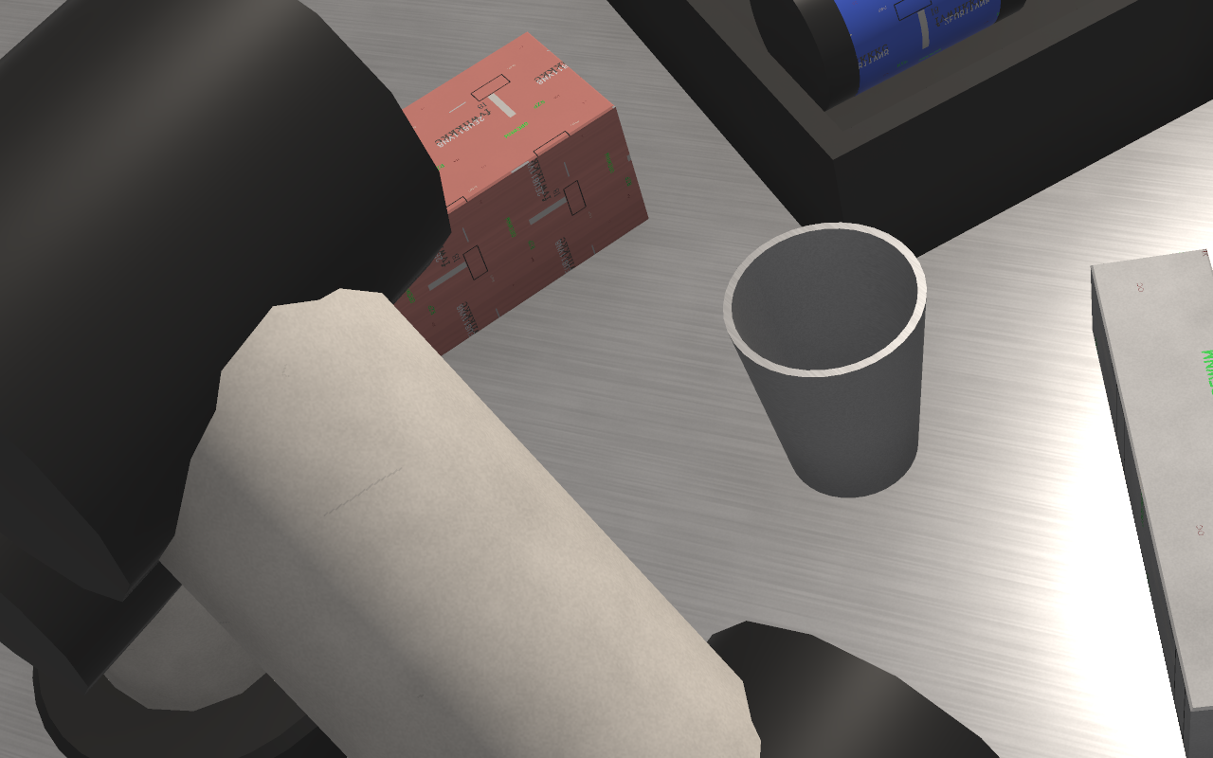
Query: Where along the depth axis is the spot at pixel (979, 396), counting from the camera? Answer in mm.
Result: about 695 mm
Query: Is the spot at pixel (474, 10) nearer to the camera than the spot at pixel (449, 174), or the other way round?
Result: the spot at pixel (449, 174)
Query: Which has the larger distance to the camera, the spot at pixel (489, 103) or the spot at pixel (157, 637)?
Result: the spot at pixel (489, 103)
Query: Camera-to-cup seen at (828, 324) range? Answer in mm.
Result: about 680 mm
Query: Along the viewing direction, how far away is the spot at pixel (886, 1)? Answer in mm.
Result: about 760 mm
